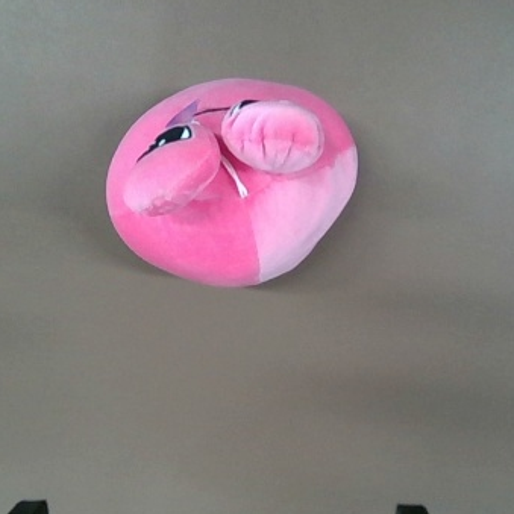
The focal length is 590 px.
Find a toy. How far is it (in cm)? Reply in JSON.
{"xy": [235, 173], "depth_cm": 34.4}
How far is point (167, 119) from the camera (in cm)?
36.5
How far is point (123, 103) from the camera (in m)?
0.481
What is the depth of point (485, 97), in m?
0.487
